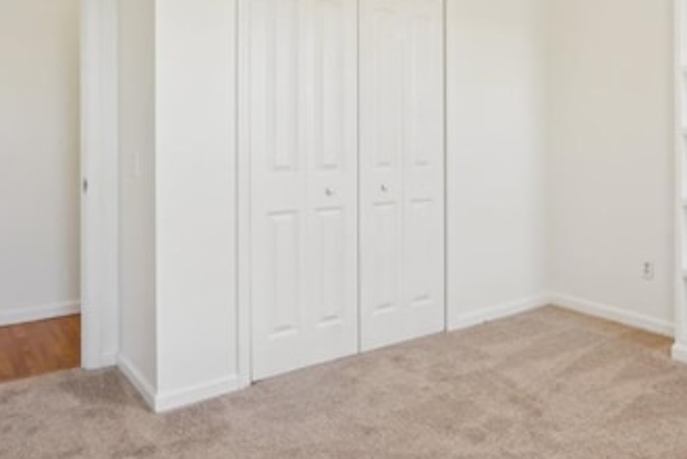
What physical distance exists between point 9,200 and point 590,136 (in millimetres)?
3792

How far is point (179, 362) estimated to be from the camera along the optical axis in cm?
299

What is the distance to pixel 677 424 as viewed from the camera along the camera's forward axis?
8.24ft

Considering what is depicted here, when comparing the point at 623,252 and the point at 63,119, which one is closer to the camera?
the point at 623,252

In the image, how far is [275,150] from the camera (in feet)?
10.3

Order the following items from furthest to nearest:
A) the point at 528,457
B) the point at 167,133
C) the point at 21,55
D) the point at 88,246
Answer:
the point at 21,55 > the point at 88,246 > the point at 167,133 > the point at 528,457

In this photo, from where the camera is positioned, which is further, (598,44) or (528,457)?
(598,44)

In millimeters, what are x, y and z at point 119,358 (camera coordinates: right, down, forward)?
(-1104, 625, 3492)

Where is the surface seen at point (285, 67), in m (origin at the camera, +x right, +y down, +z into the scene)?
(-0.28, -0.82, 3.10)

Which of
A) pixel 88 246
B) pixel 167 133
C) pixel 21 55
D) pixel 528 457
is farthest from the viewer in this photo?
pixel 21 55

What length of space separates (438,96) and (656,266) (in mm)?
1666

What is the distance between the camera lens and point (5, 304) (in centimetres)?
443

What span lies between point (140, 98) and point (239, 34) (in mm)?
543

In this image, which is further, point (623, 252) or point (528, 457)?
point (623, 252)

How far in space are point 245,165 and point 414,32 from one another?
1277 mm

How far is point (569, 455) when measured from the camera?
7.69 ft

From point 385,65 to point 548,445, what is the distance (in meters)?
2.08

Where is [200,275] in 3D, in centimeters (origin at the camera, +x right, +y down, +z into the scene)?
(-62, 19, 300)

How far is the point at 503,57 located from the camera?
12.6ft

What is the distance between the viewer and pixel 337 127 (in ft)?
10.8

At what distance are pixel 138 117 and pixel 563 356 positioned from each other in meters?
2.47

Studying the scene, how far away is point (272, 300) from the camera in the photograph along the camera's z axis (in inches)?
127

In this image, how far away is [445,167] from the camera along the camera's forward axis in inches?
145
